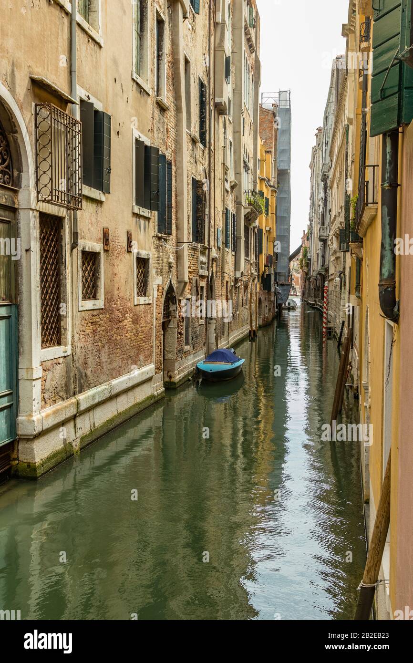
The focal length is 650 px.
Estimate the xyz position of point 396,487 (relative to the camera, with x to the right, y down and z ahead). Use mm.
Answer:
(1137, 934, 3879)

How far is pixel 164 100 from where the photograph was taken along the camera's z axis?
1517 cm

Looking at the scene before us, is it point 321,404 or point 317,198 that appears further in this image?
point 317,198

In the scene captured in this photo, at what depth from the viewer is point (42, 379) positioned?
8.89m

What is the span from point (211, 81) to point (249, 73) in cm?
1376

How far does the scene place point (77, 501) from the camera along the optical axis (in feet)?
27.3

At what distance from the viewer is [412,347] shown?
325 cm

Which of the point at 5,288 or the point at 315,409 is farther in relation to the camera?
the point at 315,409

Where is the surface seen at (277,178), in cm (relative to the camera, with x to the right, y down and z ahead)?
(652, -1403, 5916)

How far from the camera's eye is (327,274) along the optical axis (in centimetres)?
5112

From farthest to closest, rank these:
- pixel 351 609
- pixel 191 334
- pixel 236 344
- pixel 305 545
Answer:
pixel 236 344
pixel 191 334
pixel 305 545
pixel 351 609

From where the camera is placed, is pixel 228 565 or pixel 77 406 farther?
pixel 77 406

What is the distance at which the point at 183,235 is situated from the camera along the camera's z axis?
1706 cm

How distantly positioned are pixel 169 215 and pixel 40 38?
7.46 m

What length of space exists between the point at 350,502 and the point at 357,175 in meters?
6.59

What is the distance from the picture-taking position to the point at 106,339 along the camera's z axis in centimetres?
1163

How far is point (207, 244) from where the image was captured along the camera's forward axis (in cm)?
2114

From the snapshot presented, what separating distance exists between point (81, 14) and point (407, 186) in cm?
883

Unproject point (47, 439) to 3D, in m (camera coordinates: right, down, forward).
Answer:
(-2.22, 1.50, 9.04)

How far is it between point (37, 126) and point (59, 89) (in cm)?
88

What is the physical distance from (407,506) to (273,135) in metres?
49.8

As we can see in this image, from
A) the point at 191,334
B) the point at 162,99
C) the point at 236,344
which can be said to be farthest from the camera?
the point at 236,344

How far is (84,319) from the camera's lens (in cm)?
1056
